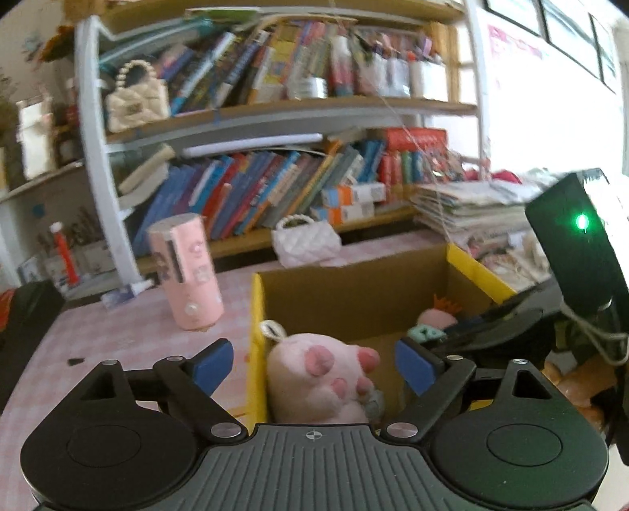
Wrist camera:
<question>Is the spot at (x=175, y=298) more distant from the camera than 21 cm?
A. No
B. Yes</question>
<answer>B.</answer>
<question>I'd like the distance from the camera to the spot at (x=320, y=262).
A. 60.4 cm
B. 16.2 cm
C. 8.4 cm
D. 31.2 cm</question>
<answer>A.</answer>
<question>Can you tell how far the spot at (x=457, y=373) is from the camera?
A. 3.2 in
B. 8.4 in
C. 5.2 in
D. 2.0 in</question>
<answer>A.</answer>
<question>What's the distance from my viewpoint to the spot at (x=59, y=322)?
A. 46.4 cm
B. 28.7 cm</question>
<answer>A.</answer>
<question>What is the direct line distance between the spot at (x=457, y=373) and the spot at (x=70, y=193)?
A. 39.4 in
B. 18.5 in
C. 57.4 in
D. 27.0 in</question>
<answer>A.</answer>
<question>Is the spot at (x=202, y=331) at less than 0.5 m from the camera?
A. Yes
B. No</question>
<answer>A.</answer>
